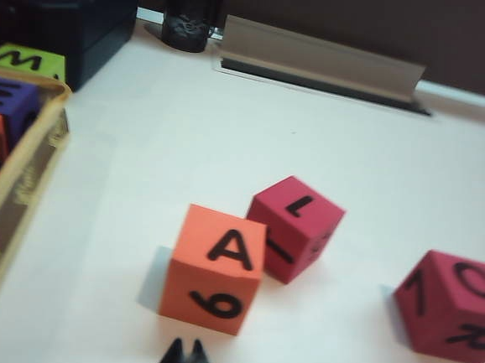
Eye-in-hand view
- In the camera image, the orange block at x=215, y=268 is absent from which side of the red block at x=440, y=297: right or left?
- right
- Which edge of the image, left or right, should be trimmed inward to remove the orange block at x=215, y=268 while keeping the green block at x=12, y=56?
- right
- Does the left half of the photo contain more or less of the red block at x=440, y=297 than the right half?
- less
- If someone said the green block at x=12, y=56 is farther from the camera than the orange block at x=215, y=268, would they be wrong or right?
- right
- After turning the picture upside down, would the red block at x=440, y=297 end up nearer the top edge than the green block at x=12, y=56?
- yes
